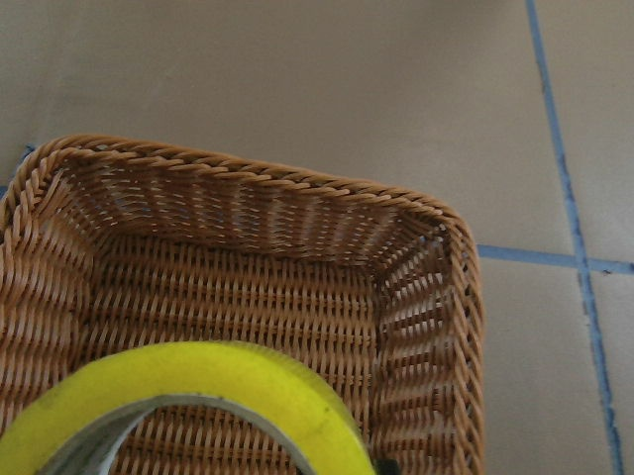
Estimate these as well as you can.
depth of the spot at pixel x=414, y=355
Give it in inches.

10.3

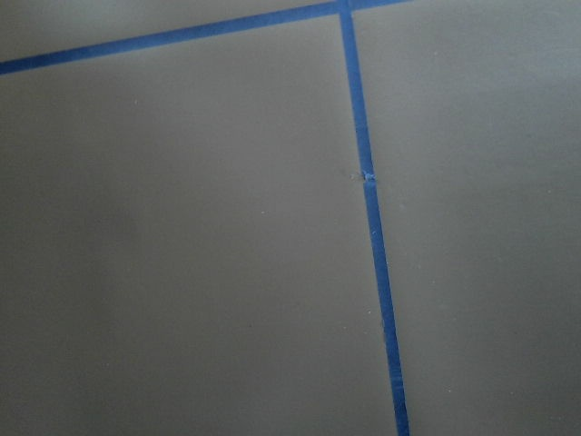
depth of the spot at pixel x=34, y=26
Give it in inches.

13.3

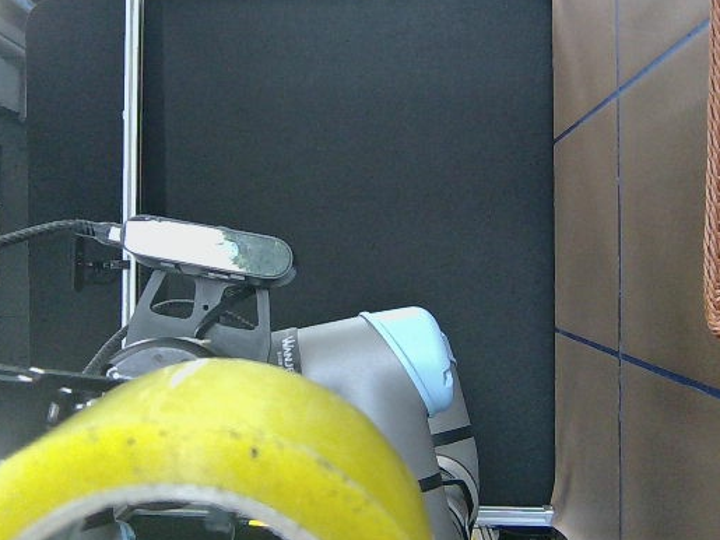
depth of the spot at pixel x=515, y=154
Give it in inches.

56.5

